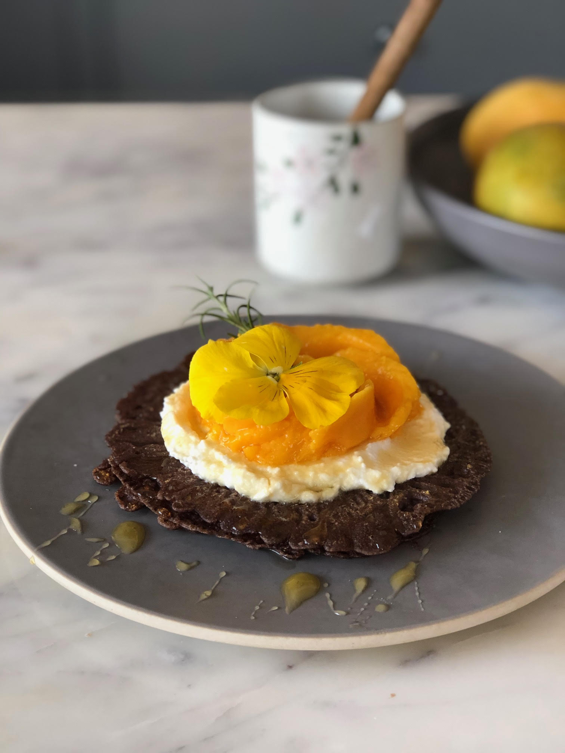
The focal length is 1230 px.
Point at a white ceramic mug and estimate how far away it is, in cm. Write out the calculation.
Pixel: (327, 181)
Edges: (321, 82), (333, 282)
Size in pixels = sqrt((333 - 321)**2 + (282 - 82)**2) = 200 px
True size ~ 9.6 cm
Depth = focal length * true size / size in pixels = 1230 * 9.6 / 200 = 59.0 cm
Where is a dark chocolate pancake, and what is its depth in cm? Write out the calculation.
Pixel: (283, 520)
Edges: (93, 471), (464, 501)
Size in pixels = sqrt((464 - 93)**2 + (501 - 471)**2) = 372 px
True size ~ 12.3 cm
Depth = focal length * true size / size in pixels = 1230 * 12.3 / 372 = 40.7 cm
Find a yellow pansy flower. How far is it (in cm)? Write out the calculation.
Pixel: (269, 380)
Edges: (190, 372), (358, 386)
Size in pixels = sqrt((358 - 190)**2 + (386 - 372)**2) = 169 px
True size ~ 5.7 cm
Depth = focal length * true size / size in pixels = 1230 * 5.7 / 169 = 41.5 cm
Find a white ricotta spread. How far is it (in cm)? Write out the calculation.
Pixel: (321, 473)
Edges: (175, 457), (446, 457)
Size in pixels = 446 - 175 = 271 px
True size ~ 9.1 cm
Depth = focal length * true size / size in pixels = 1230 * 9.1 / 271 = 41.3 cm
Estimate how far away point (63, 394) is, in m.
0.47
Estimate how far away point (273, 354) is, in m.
0.42
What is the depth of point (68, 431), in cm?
44.8
